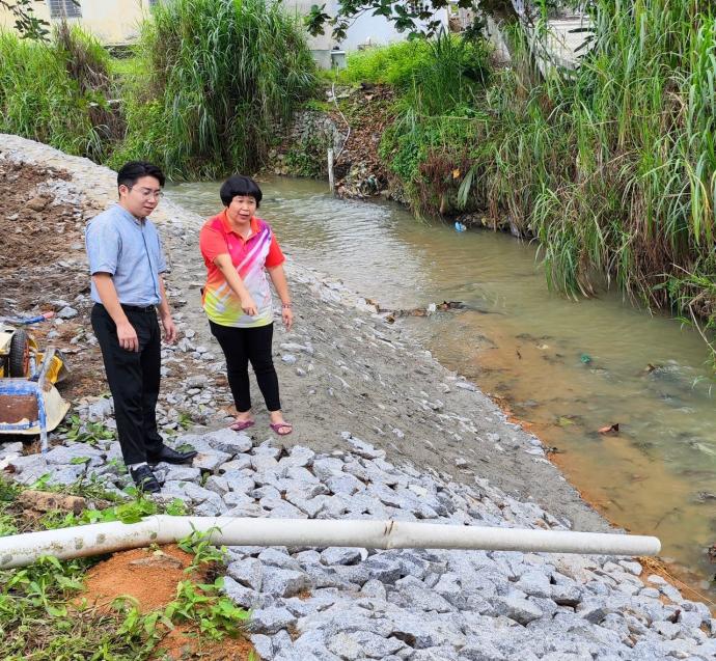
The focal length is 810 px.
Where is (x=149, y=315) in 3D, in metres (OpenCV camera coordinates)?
(-0.99, -0.07, 3.88)

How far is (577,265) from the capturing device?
854cm

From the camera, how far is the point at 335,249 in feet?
36.9

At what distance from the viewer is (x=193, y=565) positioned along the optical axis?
2975 millimetres

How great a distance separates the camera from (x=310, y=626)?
278 centimetres

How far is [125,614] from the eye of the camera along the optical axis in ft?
8.82

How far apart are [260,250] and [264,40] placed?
12.2 m

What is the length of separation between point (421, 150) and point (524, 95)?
85.0 inches

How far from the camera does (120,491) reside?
3750 millimetres

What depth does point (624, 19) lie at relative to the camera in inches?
306

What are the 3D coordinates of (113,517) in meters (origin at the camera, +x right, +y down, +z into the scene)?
(-0.94, 0.72, 3.15)

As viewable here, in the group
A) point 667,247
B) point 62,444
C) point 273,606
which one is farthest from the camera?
point 667,247

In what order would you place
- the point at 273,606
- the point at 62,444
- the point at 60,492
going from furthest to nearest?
the point at 62,444, the point at 60,492, the point at 273,606

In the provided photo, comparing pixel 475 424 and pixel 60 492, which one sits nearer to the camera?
pixel 60 492

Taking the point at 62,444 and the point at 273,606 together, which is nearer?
the point at 273,606

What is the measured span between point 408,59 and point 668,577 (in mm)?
12581

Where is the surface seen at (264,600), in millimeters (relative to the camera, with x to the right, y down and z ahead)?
(-332, 954, 2881)

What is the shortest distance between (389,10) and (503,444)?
7.53 metres

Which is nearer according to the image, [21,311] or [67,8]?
[21,311]

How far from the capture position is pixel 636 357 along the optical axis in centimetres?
724

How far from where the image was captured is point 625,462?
5539mm

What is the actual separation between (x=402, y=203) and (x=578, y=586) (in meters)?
10.4

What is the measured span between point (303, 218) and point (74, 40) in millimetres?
8166
